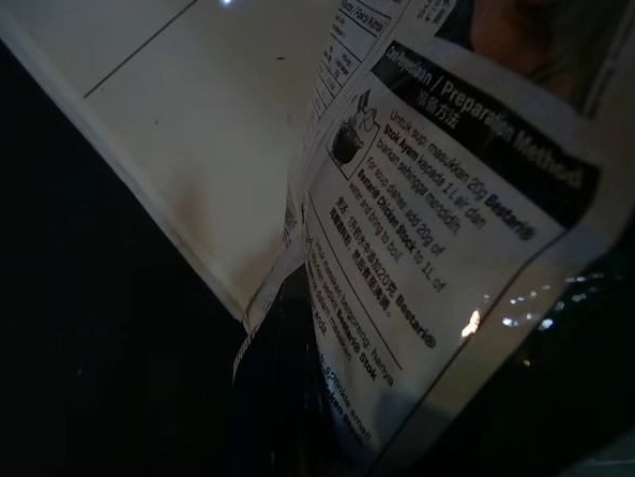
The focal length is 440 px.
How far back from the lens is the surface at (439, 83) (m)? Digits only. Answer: 0.066
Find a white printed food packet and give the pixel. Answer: (449, 223)
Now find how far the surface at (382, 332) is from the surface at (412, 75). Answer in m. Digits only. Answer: 0.041
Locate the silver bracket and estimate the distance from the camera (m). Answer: not in the image
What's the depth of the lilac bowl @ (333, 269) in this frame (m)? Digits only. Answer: not in the image
